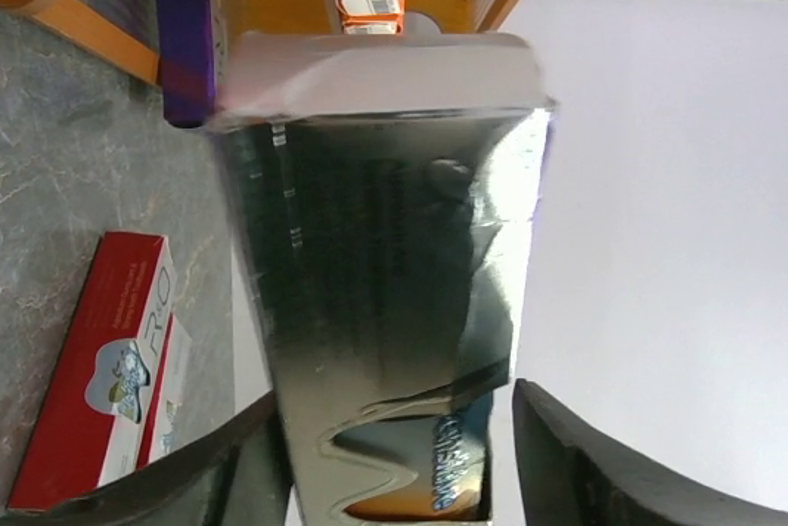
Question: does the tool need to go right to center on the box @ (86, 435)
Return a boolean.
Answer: false

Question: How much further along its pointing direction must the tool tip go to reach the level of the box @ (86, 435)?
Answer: Roughly 7.2 centimetres.

